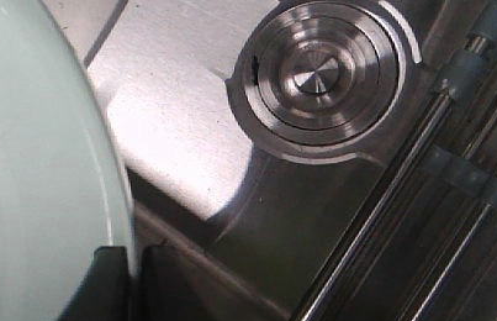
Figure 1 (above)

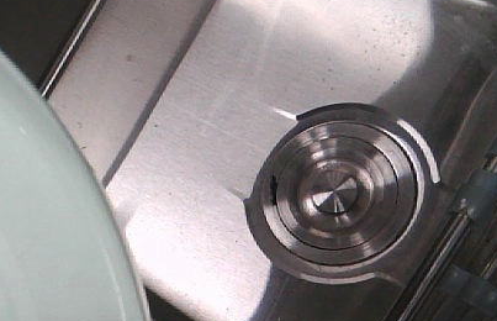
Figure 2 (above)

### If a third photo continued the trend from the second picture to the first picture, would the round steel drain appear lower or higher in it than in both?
Higher.

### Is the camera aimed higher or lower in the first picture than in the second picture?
Lower.

